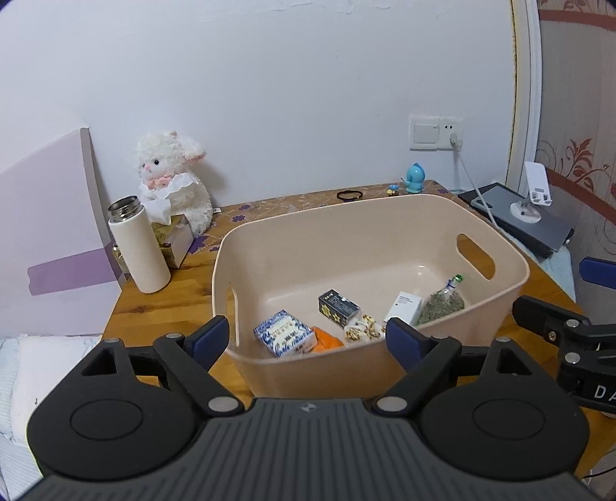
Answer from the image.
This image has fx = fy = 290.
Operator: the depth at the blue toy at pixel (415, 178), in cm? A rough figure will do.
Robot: 63
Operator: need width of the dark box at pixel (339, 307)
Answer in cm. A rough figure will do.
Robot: 3
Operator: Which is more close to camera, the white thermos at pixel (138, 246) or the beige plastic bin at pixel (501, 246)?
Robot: beige plastic bin
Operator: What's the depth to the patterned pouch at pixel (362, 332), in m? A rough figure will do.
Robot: 0.30
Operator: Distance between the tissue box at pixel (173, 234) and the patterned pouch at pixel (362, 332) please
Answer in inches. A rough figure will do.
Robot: 14
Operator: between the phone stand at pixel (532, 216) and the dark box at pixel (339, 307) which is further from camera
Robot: phone stand
